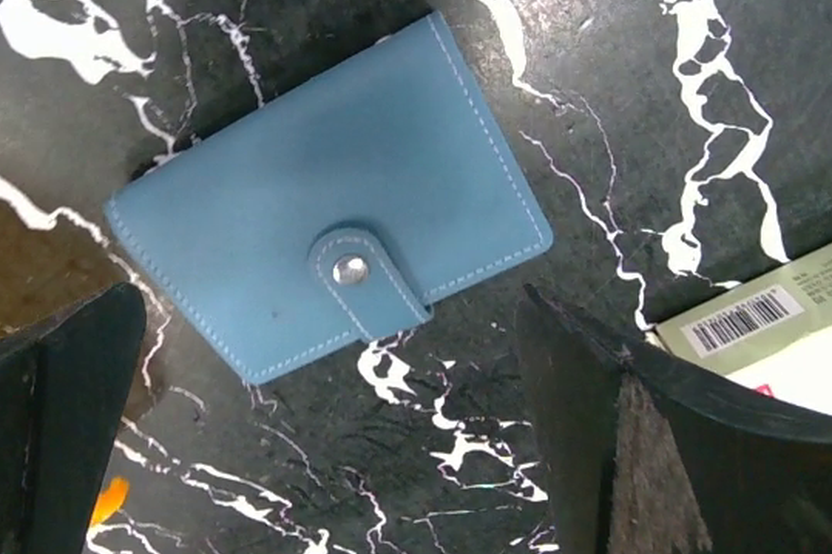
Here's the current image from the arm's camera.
Estimate how much forward motion is left before the fingertips draw level with the card holder at column 346, row 206. Give it in inches. approximately 1.4 in
How much left-right adjustment before the fingers are lined up with the card holder at column 346, row 206? Give it in inches. right by 0.2 in
